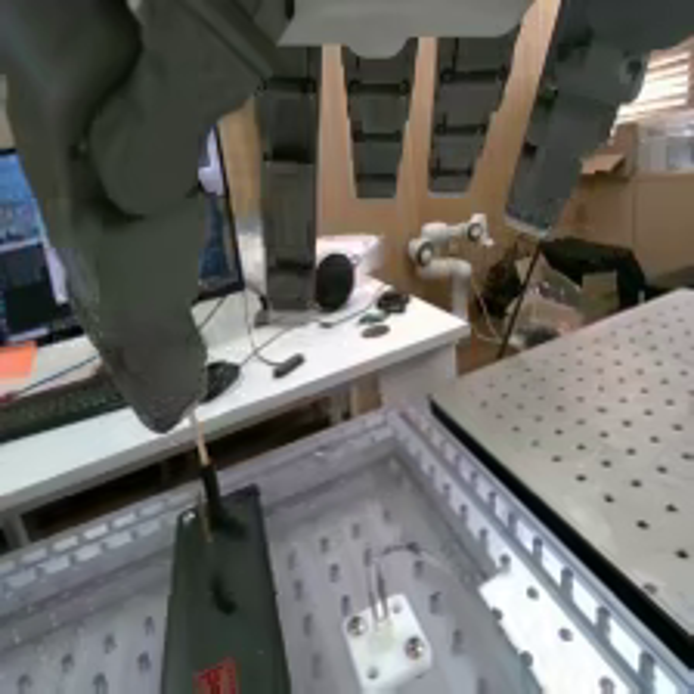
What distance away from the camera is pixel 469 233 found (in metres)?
2.727

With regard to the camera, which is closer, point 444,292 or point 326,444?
point 326,444

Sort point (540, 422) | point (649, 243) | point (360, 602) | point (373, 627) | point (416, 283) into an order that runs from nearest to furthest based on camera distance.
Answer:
point (373, 627) → point (360, 602) → point (540, 422) → point (649, 243) → point (416, 283)

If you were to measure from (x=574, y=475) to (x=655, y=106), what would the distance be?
2.770 meters

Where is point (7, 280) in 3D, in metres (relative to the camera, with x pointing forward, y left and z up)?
(0.915, 0.747, 0.107)

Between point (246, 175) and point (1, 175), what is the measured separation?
5.663 feet

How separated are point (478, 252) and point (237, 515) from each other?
300.2 centimetres

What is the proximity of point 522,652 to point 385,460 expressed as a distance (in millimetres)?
177

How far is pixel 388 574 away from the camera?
277mm

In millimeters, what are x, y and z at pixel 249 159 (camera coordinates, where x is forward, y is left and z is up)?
(2542, 613, 842)

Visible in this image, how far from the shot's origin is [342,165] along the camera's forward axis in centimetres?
254.1

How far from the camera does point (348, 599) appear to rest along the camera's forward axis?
0.876 ft

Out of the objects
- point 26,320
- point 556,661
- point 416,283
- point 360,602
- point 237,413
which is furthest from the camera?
point 416,283

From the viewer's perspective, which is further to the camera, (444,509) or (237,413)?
(237,413)

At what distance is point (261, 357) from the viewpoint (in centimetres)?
86.2

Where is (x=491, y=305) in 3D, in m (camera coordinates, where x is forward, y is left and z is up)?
(3.150, -1.035, 0.226)

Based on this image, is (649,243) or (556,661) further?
(649,243)

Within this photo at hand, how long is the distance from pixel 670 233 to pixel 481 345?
110.0cm

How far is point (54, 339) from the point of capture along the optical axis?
93.9 centimetres

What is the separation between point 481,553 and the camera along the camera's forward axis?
27.7 centimetres

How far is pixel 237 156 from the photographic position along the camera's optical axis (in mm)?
2523

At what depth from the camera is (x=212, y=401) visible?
73.3 cm

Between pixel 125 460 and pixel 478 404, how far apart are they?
0.534 metres
